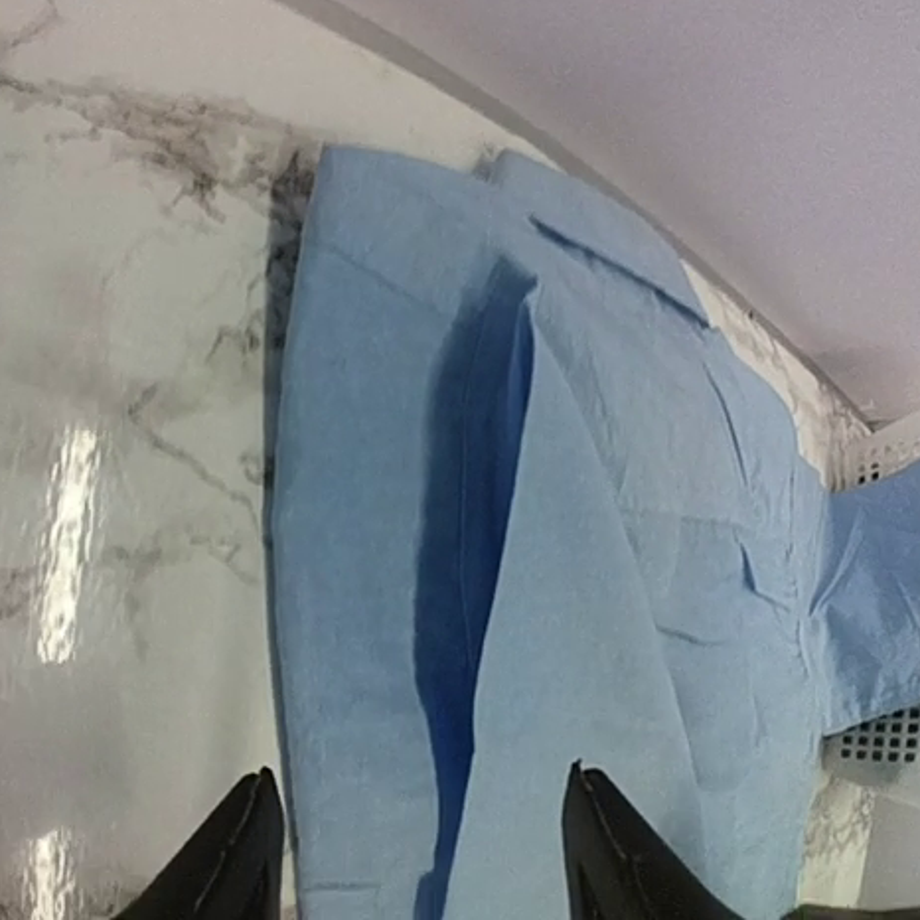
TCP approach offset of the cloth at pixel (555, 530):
9.7 centimeters.
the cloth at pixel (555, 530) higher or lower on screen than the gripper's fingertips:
Higher.
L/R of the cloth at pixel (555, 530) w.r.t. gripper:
Right.
